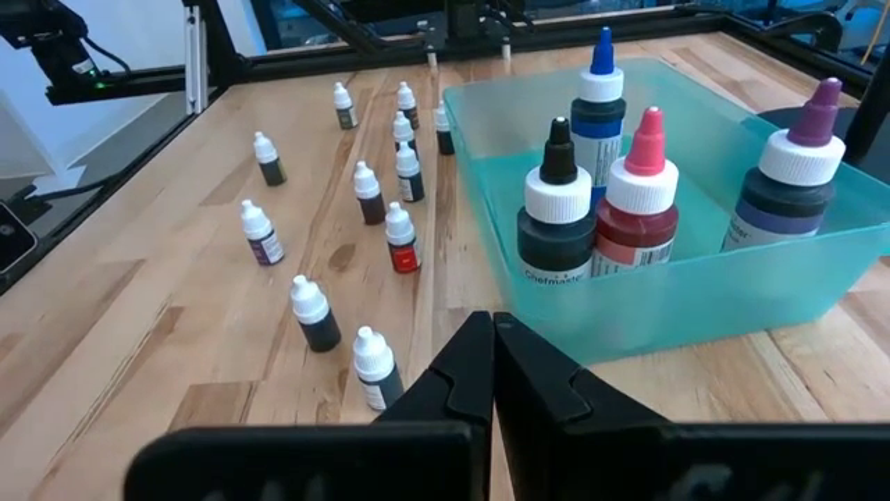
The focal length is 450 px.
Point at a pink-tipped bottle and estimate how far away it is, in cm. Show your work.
Location: (637, 215)
Endpoints: (606, 189), (673, 195)
Apparent size = √((673 - 606)² + (195 - 189)²) = 67 px
Physical size ≈ 2.6 cm
Distance from the camera = focal length · physical size / apparent size = 450 · 2.6 / 67 = 17.5 cm
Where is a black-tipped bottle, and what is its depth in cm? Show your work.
Location: (554, 220)
Endpoints: (526, 201), (588, 201)
Apparent size = 588 - 526 = 62 px
Physical size ≈ 2.6 cm
Distance from the camera = focal length · physical size / apparent size = 450 · 2.6 / 62 = 18.9 cm
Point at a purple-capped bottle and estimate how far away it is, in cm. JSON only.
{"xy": [786, 195], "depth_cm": 19.1}
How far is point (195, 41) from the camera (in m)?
0.603
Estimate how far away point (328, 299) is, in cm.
28.6
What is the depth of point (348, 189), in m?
0.392
